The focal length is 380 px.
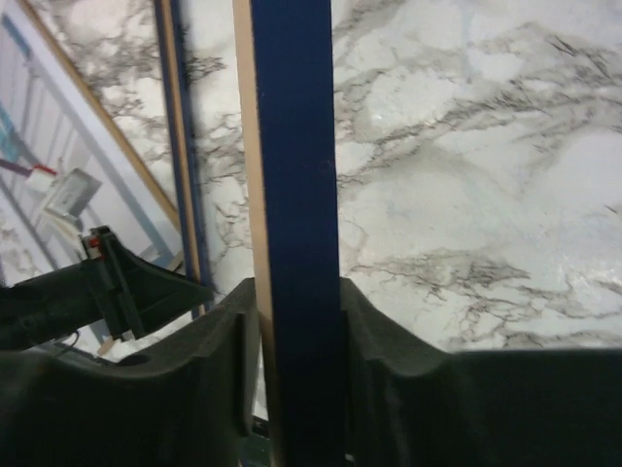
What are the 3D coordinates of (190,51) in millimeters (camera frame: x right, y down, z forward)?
(-119, -178, 365)

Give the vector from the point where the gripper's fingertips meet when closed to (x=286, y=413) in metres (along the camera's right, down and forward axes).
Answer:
(-0.001, 0.028, -0.048)

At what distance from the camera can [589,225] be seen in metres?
0.24

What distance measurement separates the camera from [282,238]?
0.309ft

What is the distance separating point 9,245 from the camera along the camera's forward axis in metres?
0.64

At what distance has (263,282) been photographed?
0.319 ft

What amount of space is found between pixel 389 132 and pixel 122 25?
315mm

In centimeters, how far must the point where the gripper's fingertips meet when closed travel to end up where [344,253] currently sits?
18.9

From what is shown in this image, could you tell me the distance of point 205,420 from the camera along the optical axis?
0.06m

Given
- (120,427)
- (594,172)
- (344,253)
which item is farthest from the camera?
(344,253)

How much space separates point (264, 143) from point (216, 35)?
0.31m

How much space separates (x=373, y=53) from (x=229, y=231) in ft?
0.71

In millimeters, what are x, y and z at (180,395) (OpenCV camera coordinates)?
(-18, 22, 52)

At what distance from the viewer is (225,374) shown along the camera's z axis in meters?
0.08

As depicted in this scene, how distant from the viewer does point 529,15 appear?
0.23 meters

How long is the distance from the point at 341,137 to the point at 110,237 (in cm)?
21.6

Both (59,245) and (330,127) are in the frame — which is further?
(59,245)

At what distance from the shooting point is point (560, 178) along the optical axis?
0.807 ft

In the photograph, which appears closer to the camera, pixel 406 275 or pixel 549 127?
pixel 549 127

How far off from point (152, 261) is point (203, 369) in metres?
0.43

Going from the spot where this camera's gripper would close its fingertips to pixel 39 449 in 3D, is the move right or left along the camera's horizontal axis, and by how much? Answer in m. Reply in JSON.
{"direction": "left", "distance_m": 0.016}

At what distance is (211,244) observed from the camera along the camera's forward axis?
1.346 ft

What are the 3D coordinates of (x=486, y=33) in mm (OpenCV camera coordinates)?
(113, -132, 247)

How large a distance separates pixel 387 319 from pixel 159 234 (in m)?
0.40

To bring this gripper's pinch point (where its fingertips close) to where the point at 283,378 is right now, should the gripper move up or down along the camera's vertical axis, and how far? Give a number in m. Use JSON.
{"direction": "down", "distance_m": 0.018}

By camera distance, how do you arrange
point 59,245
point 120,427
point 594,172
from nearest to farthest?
point 120,427
point 594,172
point 59,245

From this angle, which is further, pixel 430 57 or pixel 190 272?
pixel 190 272
